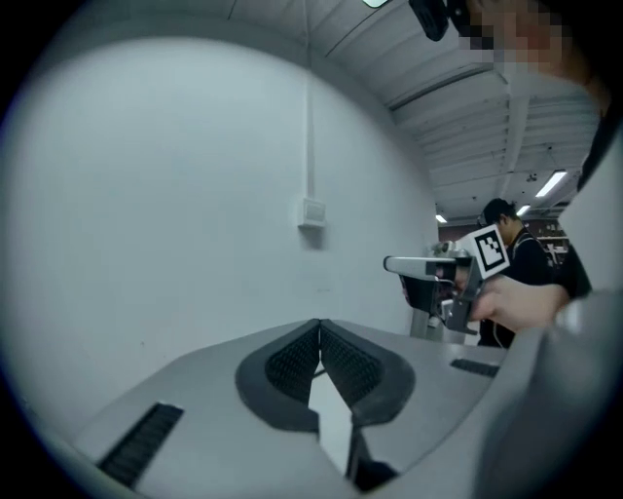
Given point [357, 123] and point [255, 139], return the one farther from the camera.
point [357, 123]
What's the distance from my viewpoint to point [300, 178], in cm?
48.3cm
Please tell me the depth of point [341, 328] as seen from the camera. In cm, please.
9.4cm
